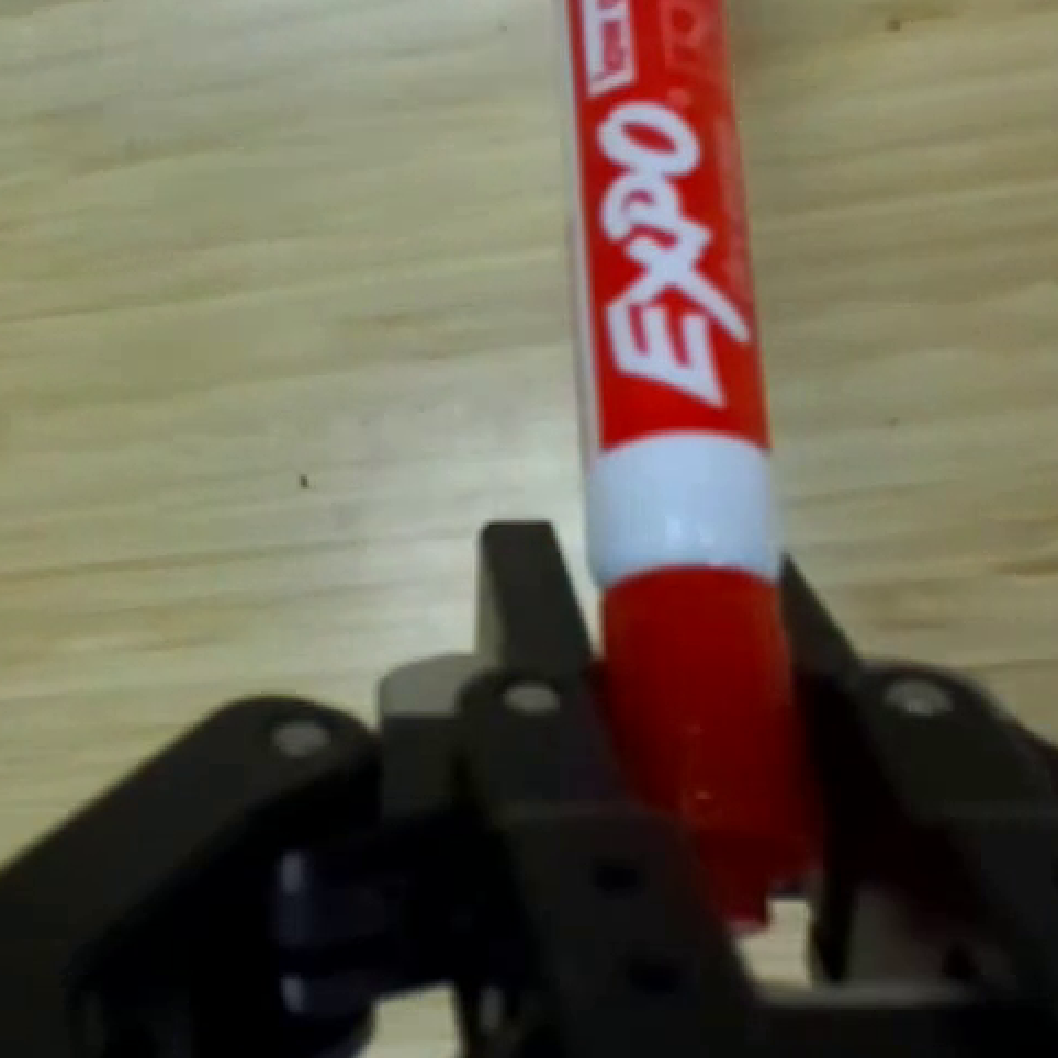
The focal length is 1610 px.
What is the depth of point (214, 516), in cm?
27.8
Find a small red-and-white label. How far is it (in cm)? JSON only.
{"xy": [657, 137], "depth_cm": 16.3}
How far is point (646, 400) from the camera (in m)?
0.152
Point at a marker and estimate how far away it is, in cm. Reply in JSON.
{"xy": [666, 317], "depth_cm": 15.5}
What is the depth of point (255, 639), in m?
0.287
